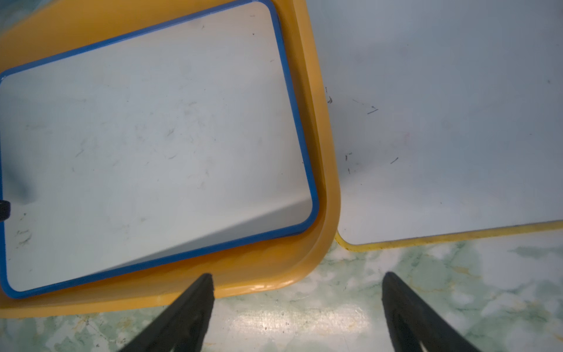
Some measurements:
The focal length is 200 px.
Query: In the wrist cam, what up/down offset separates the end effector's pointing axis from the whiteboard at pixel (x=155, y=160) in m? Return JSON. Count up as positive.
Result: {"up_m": 0.012}
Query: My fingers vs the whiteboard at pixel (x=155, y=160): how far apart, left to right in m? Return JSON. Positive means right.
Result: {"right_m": -0.132}
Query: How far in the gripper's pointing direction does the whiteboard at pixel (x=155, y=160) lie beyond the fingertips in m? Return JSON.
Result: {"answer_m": 0.113}
